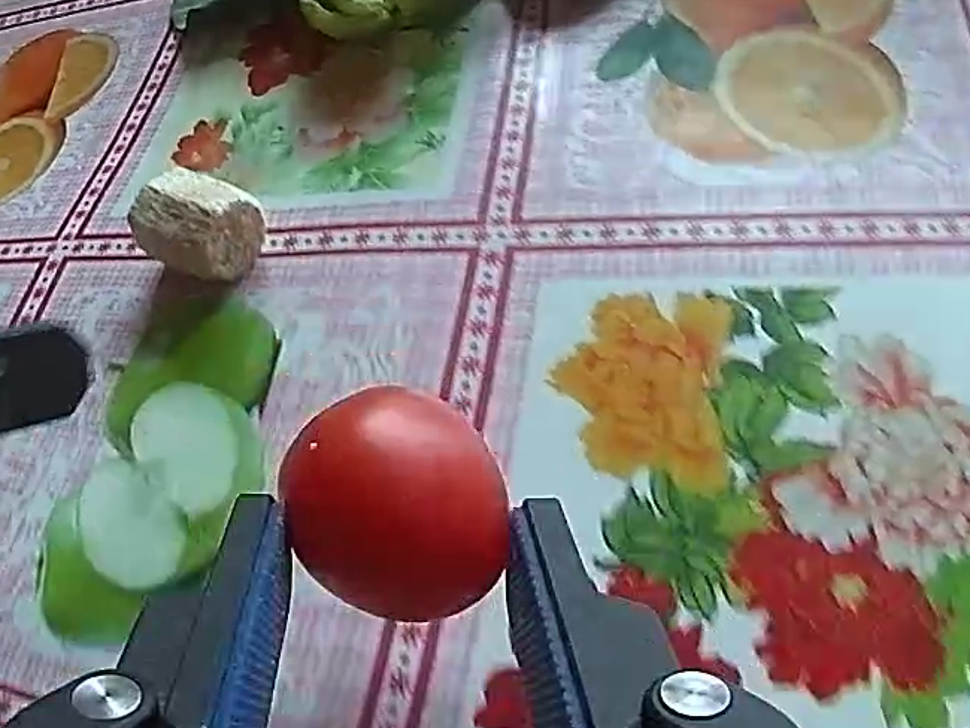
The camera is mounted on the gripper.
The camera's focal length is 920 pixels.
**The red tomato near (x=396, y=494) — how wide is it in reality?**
About 3.3 cm.

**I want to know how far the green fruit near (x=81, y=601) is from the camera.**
17.2 cm.

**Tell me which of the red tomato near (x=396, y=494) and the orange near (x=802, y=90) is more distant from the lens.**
That's the orange.

